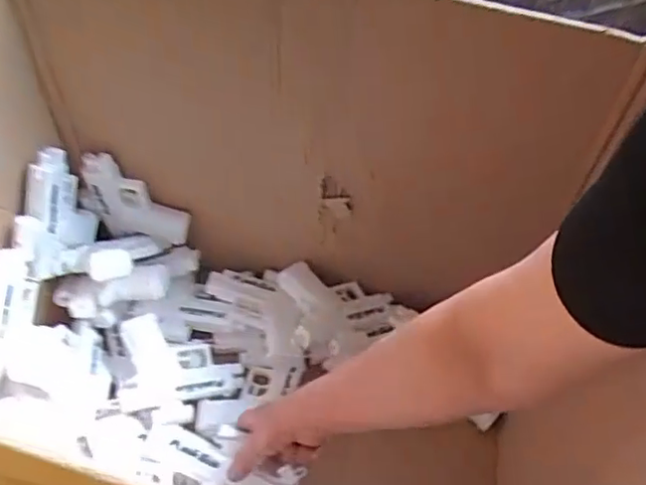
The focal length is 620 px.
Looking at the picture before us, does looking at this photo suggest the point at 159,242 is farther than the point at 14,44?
Yes

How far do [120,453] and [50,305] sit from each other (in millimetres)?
186

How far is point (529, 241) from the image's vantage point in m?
0.978

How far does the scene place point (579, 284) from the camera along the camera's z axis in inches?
12.83

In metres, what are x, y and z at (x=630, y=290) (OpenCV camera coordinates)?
(0.159, 0.025, 0.321)

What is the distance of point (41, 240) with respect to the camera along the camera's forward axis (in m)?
0.673

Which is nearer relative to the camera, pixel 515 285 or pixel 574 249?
pixel 574 249

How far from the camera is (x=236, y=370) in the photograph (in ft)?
2.494

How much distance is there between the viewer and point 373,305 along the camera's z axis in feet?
2.622

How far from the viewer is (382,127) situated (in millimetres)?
753

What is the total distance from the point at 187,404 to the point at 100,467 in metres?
0.112

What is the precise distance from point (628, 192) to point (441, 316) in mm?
150

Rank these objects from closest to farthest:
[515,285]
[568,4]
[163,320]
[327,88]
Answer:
[515,285] < [327,88] < [163,320] < [568,4]

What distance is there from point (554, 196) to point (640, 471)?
574mm

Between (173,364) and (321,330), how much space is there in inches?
7.07

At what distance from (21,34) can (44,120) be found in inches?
3.58

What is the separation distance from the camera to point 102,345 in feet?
2.480

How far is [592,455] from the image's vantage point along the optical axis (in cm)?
45.1

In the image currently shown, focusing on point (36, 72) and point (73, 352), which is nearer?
point (36, 72)

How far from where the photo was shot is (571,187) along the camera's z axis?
3.039 ft

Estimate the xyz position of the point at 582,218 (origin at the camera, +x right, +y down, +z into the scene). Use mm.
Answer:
(127, -12, 303)

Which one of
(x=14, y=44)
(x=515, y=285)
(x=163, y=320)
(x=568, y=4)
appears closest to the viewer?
(x=515, y=285)

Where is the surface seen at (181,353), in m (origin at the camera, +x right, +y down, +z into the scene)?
(-0.170, 0.133, 0.745)
